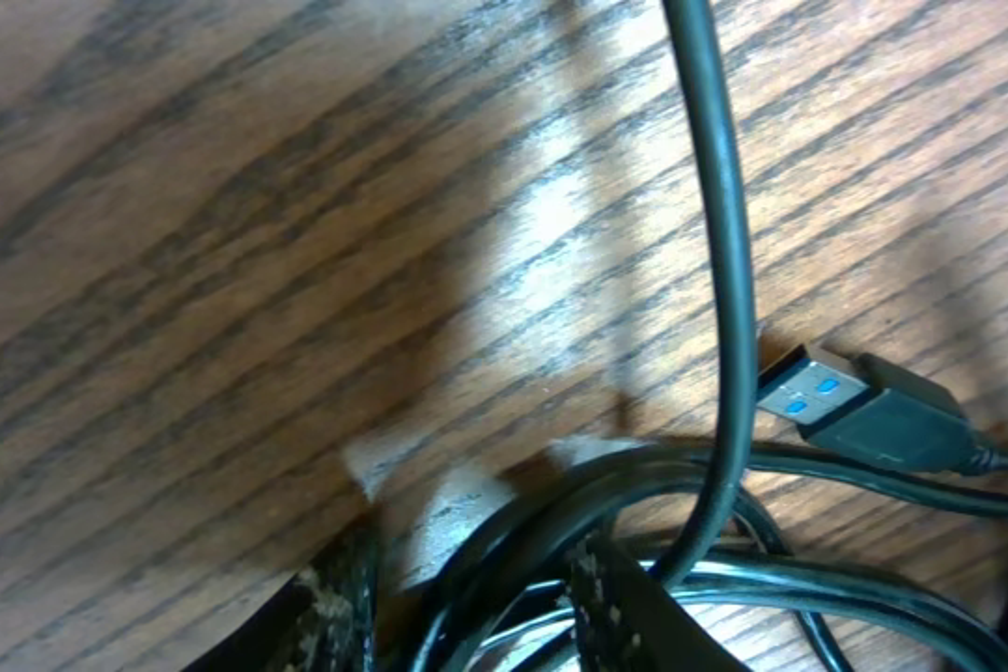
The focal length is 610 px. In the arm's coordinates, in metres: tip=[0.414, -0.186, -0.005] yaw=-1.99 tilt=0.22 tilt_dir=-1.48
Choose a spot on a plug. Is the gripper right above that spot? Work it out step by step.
Plug: at (868, 411)
Spot straight below the gripper: (474, 539)
Offset right in the image ~ 0.063 m
Offset up in the image ~ 0.020 m
Image right, in the arm's axes = (cos(yaw), sin(yaw)) = (cos(-1.99), sin(-1.99)) = (-0.407, -0.913)
Image up, in the arm's axes = (-sin(yaw), cos(yaw)) = (0.913, -0.407)
Move = offset right * image right + offset up * image up = 0.063 * (-0.407, -0.913) + 0.020 * (0.913, -0.407) = (-0.007, -0.066) m
New position = tip + move = (0.414, -0.186) + (-0.007, -0.066) = (0.407, -0.252) m
Length of the move = sqrt((-0.007)**2 + (-0.066)**2) = 0.066 m
Lined up (within 0.02 m)? 0.066 >= 0.02, so no
